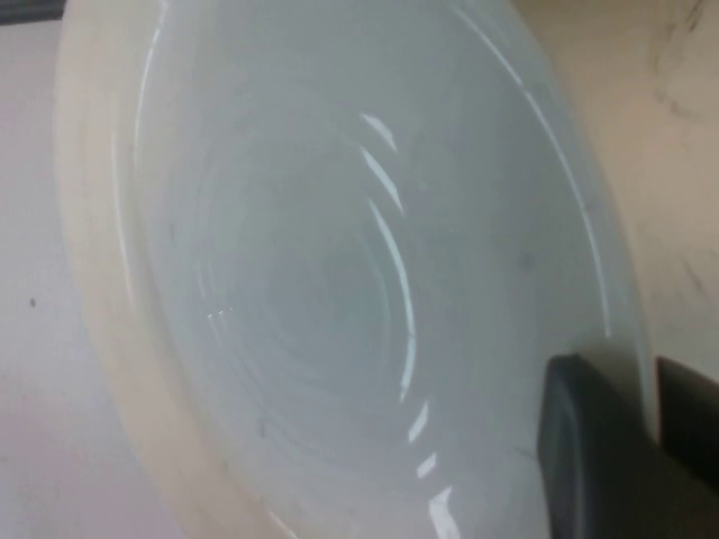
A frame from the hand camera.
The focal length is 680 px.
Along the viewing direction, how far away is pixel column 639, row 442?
8.5 centimetres

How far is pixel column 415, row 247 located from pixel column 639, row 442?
7.9 centimetres

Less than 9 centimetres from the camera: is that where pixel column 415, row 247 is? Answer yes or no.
No

